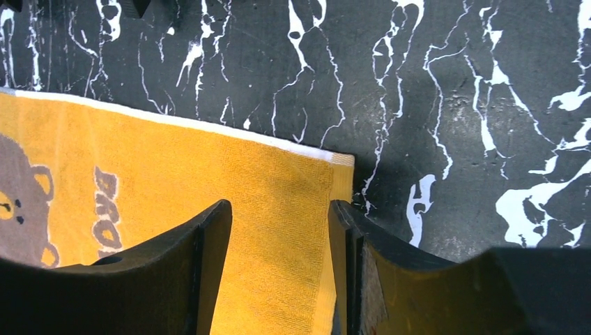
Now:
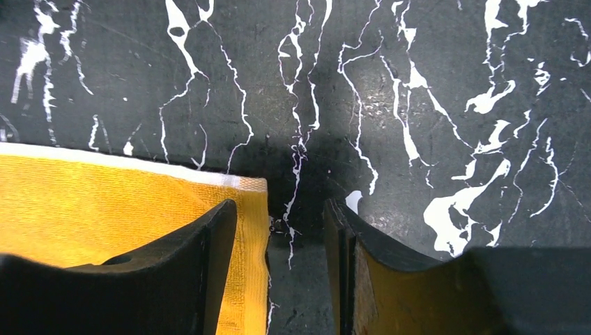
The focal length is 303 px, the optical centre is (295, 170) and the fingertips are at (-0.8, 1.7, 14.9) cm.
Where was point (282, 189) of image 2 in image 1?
[365, 166]
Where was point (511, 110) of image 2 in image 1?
out of view
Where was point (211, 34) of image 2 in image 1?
[320, 37]
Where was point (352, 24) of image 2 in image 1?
[440, 27]
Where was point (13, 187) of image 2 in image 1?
[168, 148]
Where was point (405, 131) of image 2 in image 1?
[483, 123]
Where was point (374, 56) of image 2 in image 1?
[458, 56]
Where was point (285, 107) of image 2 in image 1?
[374, 97]
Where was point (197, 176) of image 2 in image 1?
[298, 149]
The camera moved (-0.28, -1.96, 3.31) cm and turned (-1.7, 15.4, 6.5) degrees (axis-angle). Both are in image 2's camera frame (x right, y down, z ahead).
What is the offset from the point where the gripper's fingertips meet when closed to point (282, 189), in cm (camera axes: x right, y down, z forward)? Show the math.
Match in image 1: (365, 166)
Lens distortion: small
Without the rotation = (365, 166) rotated by (1.7, -15.4, -6.5) degrees = (281, 154)
Disparity in y = 154 - 189 = -35 px
Pixels from centre = 154 - 170 = -16 px
Depth = (focal length · move down - pixels from centre · move ahead) / disparity = (303 · (-1.96) - (-16) · 3.31) / (-35) = (-593.88 - (-52.96)) / (-35) = -540.92 / (-35) = 15.5 cm
Right of the camera = (x - centre x) · depth / focal length = (282 - 295) · 15.5 / 303 = -0.7 cm
Down from the camera = (y - centre y) · depth / focal length = (189 - 170) · 15.5 / 303 = 1.0 cm
Offset = (right, down, depth) - fingertips = (-0.7, 1.0, 15.5) - (-0.8, 1.7, 14.9) = (0.1, -0.7, 0.6) cm
Between the fingers? maybe
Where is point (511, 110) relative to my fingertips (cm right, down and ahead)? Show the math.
Match in image 1: out of view, so can't triangulate
Estimated depth ≈ 14.1 cm
Right of the camera = (x - centre x) · depth / focal length = (511 - 295) · 14.1 / 303 = 10.1 cm
Down from the camera = (y - centre y) · depth / focal length = (110 - 170) · 14.1 / 303 = -2.8 cm
Offset = (right, down, depth) - fingertips = (10.1, -2.8, 14.1) - (-0.8, 1.7, 14.9) = (10.9, -4.5, -0.8) cm
Between the fingers? no
